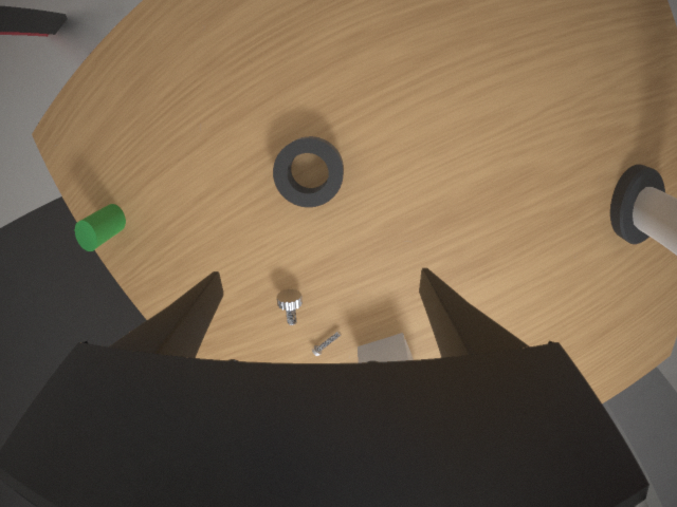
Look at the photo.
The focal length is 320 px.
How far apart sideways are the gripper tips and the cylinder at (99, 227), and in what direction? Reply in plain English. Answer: Roughly 21.3 cm to the left.
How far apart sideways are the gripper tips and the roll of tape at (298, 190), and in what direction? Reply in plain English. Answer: Roughly 2.2 cm to the left.
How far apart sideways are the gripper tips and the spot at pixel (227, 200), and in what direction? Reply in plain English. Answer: Roughly 8.8 cm to the left.
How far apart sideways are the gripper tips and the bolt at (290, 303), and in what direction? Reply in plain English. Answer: Roughly 3.4 cm to the left.
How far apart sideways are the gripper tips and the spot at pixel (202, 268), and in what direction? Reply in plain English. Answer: Roughly 12.7 cm to the left.
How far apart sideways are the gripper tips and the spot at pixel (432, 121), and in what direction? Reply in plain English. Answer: Roughly 8.4 cm to the right.
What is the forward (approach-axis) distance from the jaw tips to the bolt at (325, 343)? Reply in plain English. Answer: Approximately 12.7 cm.
